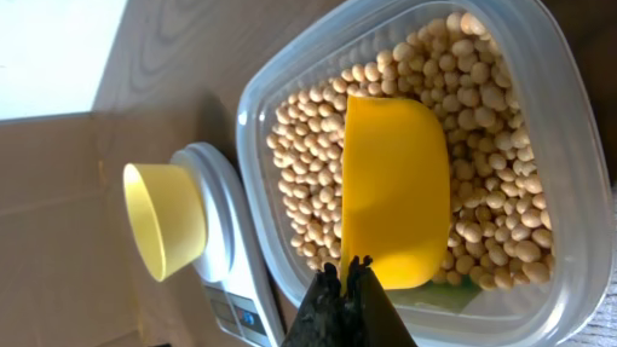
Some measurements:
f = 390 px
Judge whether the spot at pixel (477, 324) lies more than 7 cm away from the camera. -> Yep
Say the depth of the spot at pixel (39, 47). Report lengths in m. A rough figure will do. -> 0.70
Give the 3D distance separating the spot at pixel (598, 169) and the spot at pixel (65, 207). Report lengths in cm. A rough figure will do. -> 119
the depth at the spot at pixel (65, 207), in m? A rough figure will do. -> 1.05
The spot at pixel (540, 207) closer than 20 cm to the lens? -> Yep
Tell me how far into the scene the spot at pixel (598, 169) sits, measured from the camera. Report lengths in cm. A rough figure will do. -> 8
